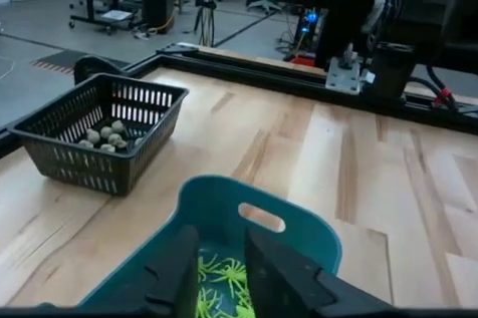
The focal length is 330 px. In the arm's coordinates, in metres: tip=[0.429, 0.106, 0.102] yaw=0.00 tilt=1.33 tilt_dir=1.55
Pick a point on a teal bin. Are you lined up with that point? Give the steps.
Teal bin: pixel (270, 201)
Where the gripper would land, going straight down: below the picture
Offset right in the picture ≈ 0.043 m
Offset up in the picture ≈ 0.087 m
Picture right, in the arm's axes = (cos(yaw), sin(yaw)) = (cos(0.00), sin(0.00)) = (1.000, 0.000)
Picture up, in the arm's axes = (-sin(yaw), cos(yaw)) = (0.000, 1.000)
Move = offset right × picture right + offset up × picture up = 0.043 × (1.000, 0.000) + 0.087 × (0.000, 1.000) = (0.043, 0.087) m
Target = tip + move = (0.429, 0.106) + (0.043, 0.087) = (0.472, 0.193) m
Distance to move = √(0.043² + 0.087²) = 0.097 m
Lined up (within 0.02 m)? 0.097 ≥ 0.02, so no
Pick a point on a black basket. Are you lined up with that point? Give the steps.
Black basket: pixel (103, 132)
Where the gripper would land, going straight down: below the picture
Offset right in the picture ≈ -0.101 m
Offset up in the picture ≈ 0.243 m
Picture right, in the arm's axes = (cos(yaw), sin(yaw)) = (cos(0.00), sin(0.00)) = (1.000, 0.000)
Picture up, in the arm's axes = (-sin(yaw), cos(yaw)) = (0.000, 1.000)
Move = offset right × picture right + offset up × picture up = -0.101 × (1.000, 0.000) + 0.243 × (0.000, 1.000) = (-0.101, 0.243) m
Target = tip + move = (0.429, 0.106) + (-0.101, 0.243) = (0.328, 0.349) m
Distance to move = √((-0.101)² + 0.243²) = 0.263 m
Lined up (within 0.02 m)? 0.263 ≥ 0.02, so no
